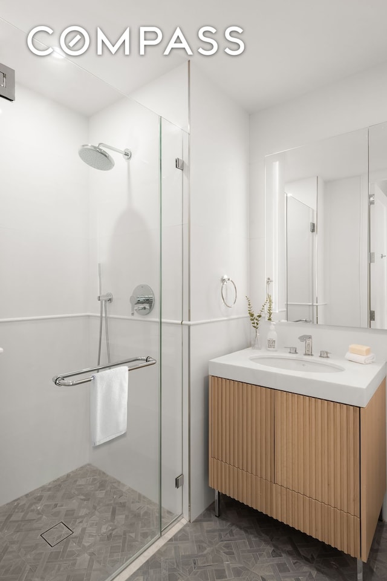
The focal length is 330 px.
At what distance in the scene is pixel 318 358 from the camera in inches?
77.6

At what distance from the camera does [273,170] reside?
229cm

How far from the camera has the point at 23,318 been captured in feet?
3.96

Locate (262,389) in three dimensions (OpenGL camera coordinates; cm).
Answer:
(35, -50, -170)

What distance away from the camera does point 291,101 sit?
2201 mm

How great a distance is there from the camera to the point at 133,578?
148 centimetres

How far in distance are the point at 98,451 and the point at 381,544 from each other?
1.52 m

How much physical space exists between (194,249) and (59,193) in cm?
82

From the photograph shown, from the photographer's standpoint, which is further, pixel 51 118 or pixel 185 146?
pixel 185 146

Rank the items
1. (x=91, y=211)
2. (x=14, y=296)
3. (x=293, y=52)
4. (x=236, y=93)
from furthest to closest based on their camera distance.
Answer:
(x=236, y=93)
(x=293, y=52)
(x=91, y=211)
(x=14, y=296)

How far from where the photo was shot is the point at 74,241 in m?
1.34

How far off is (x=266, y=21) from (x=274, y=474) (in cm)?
220

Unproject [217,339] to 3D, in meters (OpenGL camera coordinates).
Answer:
(0.15, -0.30, -2.08)

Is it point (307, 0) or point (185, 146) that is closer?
point (307, 0)

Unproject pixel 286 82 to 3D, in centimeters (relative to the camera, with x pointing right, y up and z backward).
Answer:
(57, 128, -204)

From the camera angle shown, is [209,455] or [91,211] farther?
[209,455]

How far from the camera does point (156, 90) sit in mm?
1995

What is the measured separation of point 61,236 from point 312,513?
165 cm

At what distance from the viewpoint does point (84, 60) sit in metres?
1.82

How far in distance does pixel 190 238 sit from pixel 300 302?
87cm

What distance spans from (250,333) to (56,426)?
4.86ft

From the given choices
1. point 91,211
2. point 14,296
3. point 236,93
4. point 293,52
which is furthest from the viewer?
point 236,93

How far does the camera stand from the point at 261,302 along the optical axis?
7.75ft
